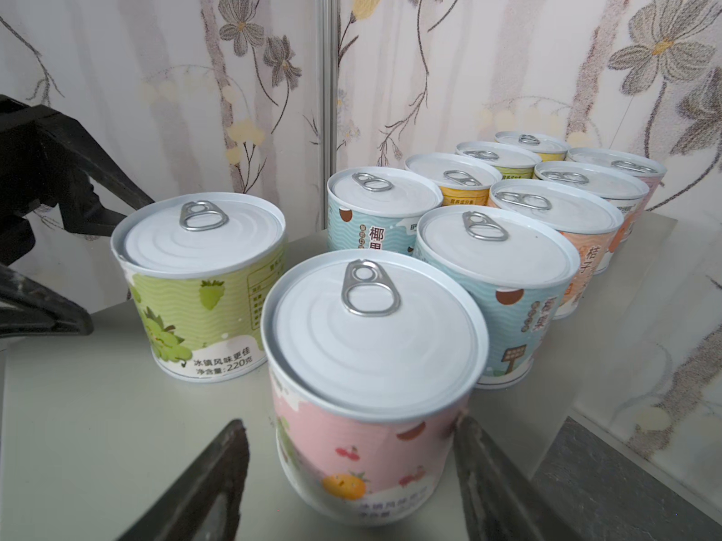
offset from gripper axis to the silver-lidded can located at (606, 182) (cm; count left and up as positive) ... [-20.0, 3.2]
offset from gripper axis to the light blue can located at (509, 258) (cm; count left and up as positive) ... [-7.6, 2.4]
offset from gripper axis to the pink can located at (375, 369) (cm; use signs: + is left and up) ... [-0.9, 2.1]
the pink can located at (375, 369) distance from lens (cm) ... 8.9
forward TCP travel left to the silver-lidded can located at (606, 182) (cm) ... 17.3
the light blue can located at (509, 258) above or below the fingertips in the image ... above
